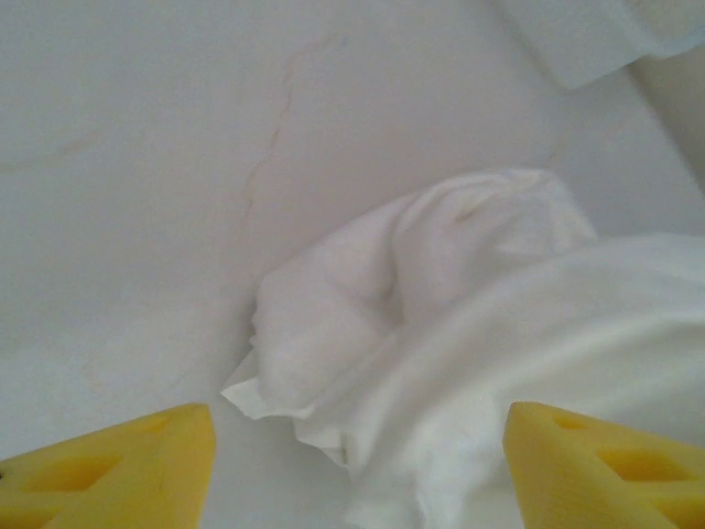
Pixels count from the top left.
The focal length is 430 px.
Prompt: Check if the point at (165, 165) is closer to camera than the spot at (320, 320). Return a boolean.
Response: False

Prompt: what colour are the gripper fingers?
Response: They're yellow.

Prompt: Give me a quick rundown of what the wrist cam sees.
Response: A crumpled piece of fabric lies on a pale, smooth surface with a few faint brownish marks. Two gripper fingers with cutouts come in from the bottom corners. Part of another pale object shows at the top right.

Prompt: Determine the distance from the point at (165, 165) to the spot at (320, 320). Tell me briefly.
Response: 0.154 m or so.

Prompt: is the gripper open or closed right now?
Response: It's open, with a clear gap between the fingers.

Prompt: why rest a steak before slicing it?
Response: Resting helps the meat hold on to its juices, so less runs out when you cut it.

